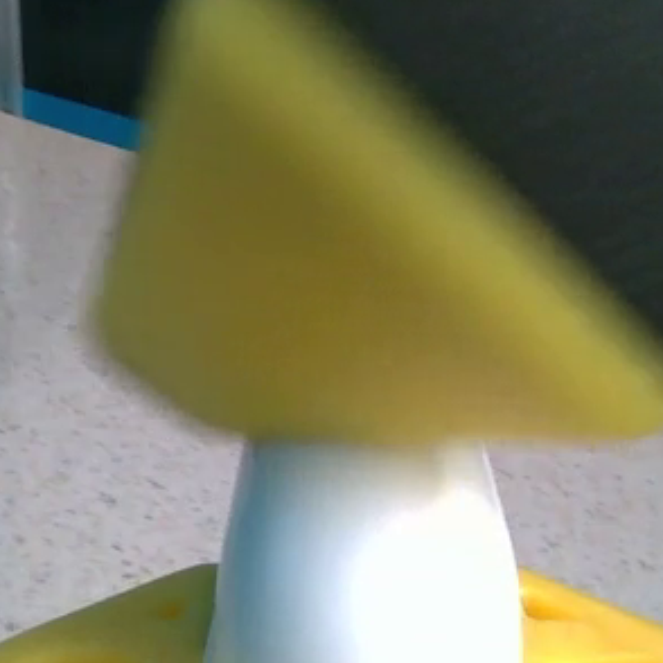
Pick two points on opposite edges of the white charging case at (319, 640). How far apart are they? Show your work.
Real span ≈ 2.2 cm
Edges: (208, 640), (522, 640)
Span in pixels = 522 - 208 = 314 px
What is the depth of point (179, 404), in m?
0.066
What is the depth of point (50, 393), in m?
0.463
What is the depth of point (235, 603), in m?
0.060
